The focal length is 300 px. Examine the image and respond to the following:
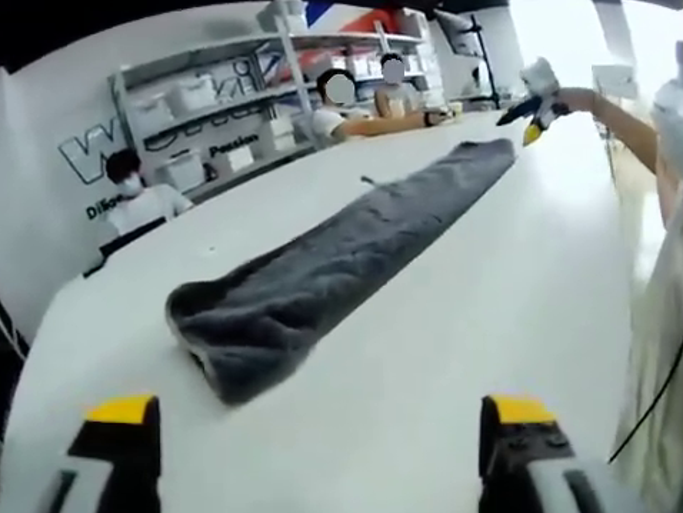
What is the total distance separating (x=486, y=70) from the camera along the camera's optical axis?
5.704 feet

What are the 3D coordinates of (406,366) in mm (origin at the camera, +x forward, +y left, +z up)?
(198, -46, -77)

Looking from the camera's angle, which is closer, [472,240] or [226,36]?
[472,240]

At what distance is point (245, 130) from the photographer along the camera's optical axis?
266.8 cm

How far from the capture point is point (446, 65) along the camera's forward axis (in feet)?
13.767

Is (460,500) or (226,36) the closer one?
(460,500)

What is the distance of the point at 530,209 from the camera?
1.130ft

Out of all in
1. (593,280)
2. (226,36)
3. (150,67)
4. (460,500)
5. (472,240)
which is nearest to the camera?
(460,500)

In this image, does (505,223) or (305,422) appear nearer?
(305,422)

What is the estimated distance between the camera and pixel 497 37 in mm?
3817

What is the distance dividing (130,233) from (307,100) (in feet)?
6.916

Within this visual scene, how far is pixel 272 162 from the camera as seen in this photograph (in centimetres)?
261.1

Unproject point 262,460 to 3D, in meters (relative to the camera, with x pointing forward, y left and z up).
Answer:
(0.154, 0.050, -0.129)

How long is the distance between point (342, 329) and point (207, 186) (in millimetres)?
2122

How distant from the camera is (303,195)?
2.211 feet

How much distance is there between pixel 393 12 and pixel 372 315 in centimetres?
553.2

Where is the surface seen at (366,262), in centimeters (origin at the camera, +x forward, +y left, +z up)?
(29.5, -2.4, -0.6)

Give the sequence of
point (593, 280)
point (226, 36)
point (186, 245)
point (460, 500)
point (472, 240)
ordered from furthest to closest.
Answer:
point (226, 36)
point (186, 245)
point (472, 240)
point (593, 280)
point (460, 500)

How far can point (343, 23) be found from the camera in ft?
10.670

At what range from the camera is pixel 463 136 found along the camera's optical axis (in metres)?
0.868

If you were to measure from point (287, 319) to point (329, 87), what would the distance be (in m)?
1.566

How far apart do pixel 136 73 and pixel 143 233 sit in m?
1.629

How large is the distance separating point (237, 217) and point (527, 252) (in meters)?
0.597
